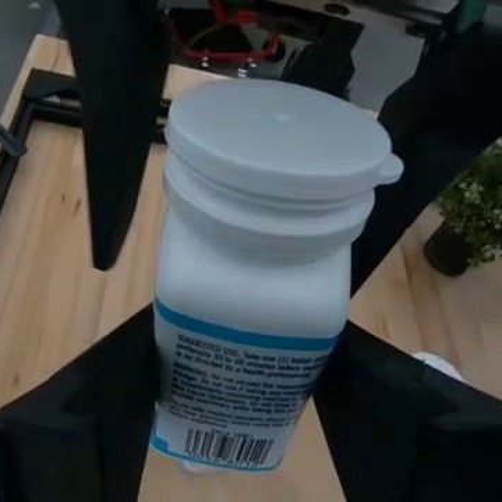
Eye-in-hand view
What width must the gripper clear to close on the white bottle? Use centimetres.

3.4cm

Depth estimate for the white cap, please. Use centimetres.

7.4cm

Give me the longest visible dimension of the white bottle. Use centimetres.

8.3cm

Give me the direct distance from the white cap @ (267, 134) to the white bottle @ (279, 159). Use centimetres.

0.8cm

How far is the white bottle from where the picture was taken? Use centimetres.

6.8cm

